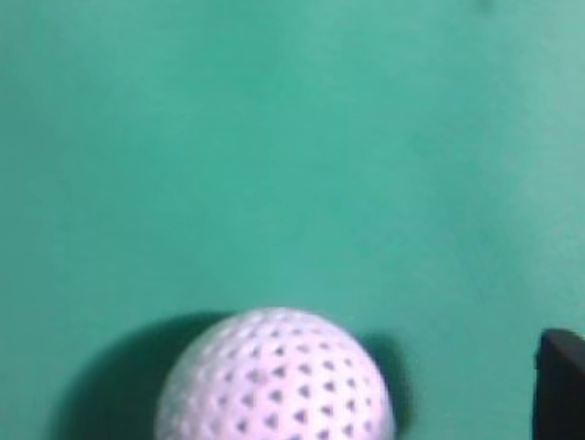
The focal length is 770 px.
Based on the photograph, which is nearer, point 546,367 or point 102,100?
point 546,367

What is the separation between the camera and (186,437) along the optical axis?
4.88 inches

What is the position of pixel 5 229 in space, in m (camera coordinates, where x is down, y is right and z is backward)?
(0.002, -0.057, -0.150)

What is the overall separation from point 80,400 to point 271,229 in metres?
0.051

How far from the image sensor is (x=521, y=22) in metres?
0.146

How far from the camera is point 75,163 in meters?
0.148

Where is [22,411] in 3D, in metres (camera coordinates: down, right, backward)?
(0.038, -0.054, -0.155)

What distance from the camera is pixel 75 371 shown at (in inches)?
6.06

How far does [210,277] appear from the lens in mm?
151

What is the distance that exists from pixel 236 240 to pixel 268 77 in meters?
0.032

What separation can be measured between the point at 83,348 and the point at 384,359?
59 mm

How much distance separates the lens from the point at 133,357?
0.503 ft

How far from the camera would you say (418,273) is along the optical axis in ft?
0.498

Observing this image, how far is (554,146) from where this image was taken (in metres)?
0.149

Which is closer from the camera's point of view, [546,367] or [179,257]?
[546,367]

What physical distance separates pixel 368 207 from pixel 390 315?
0.022m

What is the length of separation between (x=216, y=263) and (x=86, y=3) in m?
0.057

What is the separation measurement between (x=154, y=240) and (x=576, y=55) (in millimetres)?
89

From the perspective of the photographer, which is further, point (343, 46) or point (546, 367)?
point (343, 46)

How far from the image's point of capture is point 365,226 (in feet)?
0.494

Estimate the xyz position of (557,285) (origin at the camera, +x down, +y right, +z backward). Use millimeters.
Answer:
(12, 51, -153)
